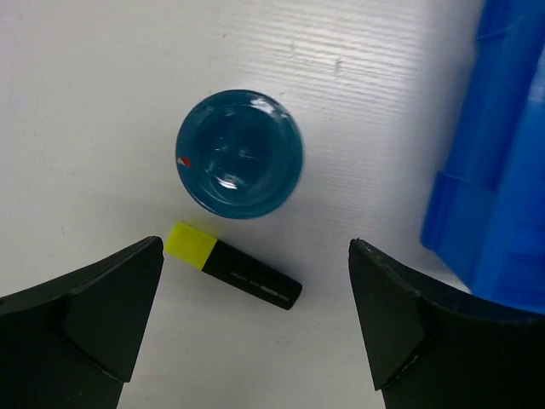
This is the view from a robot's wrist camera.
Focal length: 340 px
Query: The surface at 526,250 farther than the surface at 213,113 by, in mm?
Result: approx. 69 millimeters
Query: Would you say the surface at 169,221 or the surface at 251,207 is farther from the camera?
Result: the surface at 169,221
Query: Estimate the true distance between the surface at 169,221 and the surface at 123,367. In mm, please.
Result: approx. 150 millimeters
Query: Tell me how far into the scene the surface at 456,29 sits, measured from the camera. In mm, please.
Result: approx. 202 millimeters
